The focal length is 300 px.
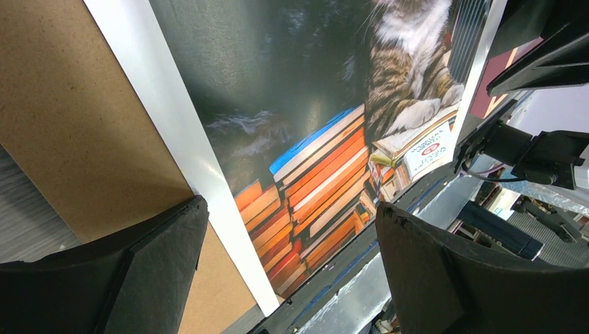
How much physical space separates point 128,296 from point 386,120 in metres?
0.213

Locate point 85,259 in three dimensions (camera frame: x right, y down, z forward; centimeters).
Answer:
(-5.0, 2.2, 7.0)

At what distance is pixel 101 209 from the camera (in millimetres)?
118

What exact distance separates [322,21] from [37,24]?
109 millimetres

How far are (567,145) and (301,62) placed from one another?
521 millimetres

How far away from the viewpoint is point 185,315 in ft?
0.638

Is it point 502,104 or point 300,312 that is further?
point 502,104

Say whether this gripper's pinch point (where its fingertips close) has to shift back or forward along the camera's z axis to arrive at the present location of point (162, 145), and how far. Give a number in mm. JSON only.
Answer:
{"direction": "back", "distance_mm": 27}

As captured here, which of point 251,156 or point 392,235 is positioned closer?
point 392,235

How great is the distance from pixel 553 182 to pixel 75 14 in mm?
619

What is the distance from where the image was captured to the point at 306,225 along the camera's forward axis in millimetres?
245

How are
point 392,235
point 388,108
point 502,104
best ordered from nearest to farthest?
point 392,235
point 388,108
point 502,104

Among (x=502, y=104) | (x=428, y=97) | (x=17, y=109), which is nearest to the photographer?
(x=17, y=109)

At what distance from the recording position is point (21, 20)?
0.077 m

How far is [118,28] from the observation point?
0.091 meters

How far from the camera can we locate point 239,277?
0.217m

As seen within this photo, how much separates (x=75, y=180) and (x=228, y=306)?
6.30 inches

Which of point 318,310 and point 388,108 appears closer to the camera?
point 388,108

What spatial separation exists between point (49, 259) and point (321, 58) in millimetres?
137

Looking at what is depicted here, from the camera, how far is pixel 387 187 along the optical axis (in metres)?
0.326

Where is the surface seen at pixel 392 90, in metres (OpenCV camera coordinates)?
(0.073, -0.057, 0.223)

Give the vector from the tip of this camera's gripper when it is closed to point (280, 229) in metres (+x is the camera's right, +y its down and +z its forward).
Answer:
(-0.007, 0.028, 0.072)

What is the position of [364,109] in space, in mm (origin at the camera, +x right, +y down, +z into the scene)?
(50, -41, 212)

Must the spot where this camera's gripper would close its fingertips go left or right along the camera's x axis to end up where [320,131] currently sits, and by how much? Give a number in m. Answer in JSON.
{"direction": "right", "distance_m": 0.020}

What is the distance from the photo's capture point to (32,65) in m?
0.083

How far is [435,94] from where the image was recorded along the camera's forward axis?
28.1 cm

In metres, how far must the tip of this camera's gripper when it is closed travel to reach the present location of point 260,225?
0.058
